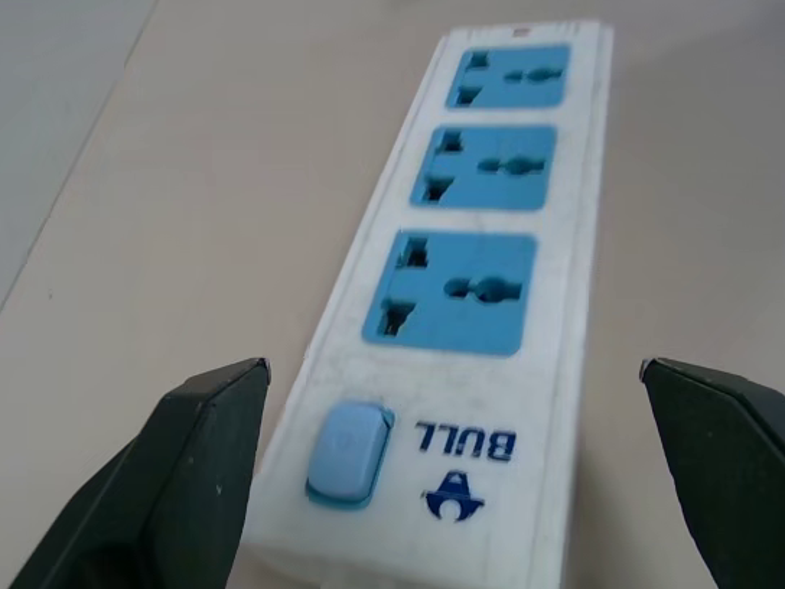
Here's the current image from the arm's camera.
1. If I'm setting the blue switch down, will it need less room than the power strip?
Yes.
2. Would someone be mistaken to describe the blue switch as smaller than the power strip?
No.
